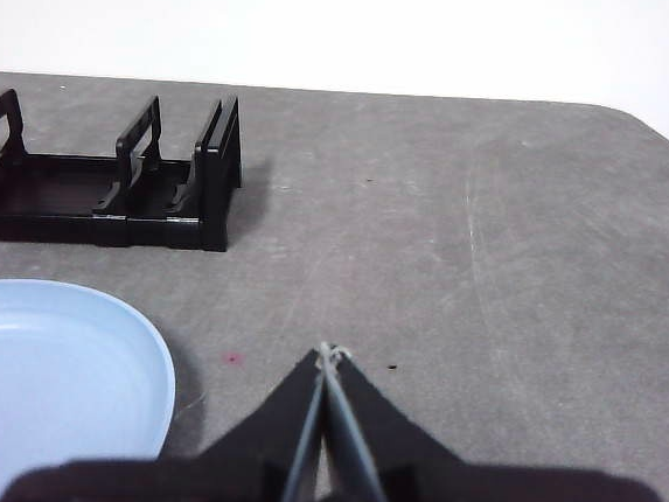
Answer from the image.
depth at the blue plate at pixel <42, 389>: 26.5 cm
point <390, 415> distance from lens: 9.4 cm
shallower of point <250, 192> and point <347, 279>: Point <347, 279>
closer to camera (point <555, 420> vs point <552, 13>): Point <555, 420>
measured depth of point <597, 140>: 63.9 cm
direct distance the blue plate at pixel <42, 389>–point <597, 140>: 62.8 cm
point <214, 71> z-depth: 72.8 cm
